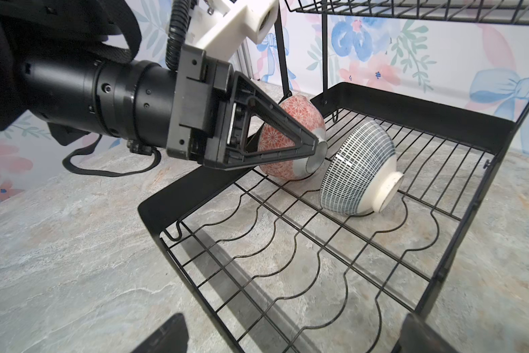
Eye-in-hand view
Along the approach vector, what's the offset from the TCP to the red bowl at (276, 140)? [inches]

9

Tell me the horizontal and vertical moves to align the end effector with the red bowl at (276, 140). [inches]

left: 1, then up: 1

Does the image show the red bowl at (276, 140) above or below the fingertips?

above

